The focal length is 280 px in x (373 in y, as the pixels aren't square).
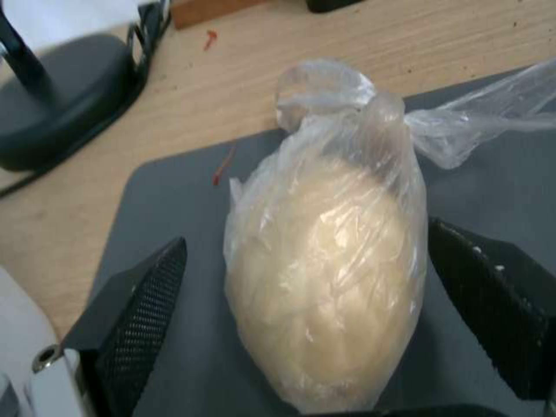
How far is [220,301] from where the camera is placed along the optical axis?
0.155 meters

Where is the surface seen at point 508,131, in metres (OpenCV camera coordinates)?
(0.139, -0.036, 0.169)

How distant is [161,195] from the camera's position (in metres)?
0.210

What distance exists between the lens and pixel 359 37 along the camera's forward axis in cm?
26.2

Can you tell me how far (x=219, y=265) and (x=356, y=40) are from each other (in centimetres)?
20.2

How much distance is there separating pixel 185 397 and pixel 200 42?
0.967 feet

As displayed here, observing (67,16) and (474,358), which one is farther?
(67,16)

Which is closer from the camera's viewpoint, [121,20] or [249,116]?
[249,116]

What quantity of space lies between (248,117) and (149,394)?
165 millimetres

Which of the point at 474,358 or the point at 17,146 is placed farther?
the point at 17,146

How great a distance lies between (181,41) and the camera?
0.340 metres

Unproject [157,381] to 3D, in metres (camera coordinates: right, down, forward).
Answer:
(-0.060, 0.064, 0.140)

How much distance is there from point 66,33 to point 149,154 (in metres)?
0.271

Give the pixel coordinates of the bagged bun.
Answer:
[324,277]

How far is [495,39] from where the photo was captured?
0.719 ft

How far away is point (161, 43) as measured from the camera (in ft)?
1.149

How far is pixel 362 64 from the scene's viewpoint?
239mm

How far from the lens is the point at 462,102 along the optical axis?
18.8cm
